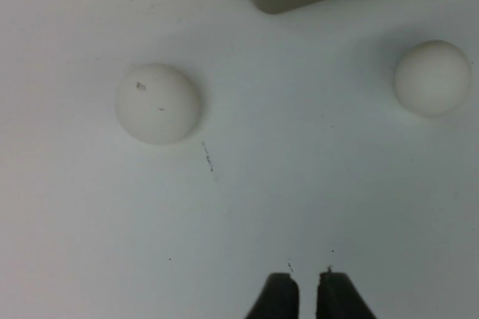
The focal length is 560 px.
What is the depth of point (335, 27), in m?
0.333
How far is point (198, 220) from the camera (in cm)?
28.9
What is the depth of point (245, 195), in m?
0.296
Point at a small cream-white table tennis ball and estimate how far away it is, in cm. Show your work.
Pixel: (434, 68)
Endpoints: (397, 96), (467, 60)
Apparent size = sqrt((467 - 397)**2 + (96 - 60)**2) = 79 px
Actual size ~ 4.0 cm
Distance from the camera = focal length * actual size / apparent size = 560 * 4.0 / 79 = 28.4 cm
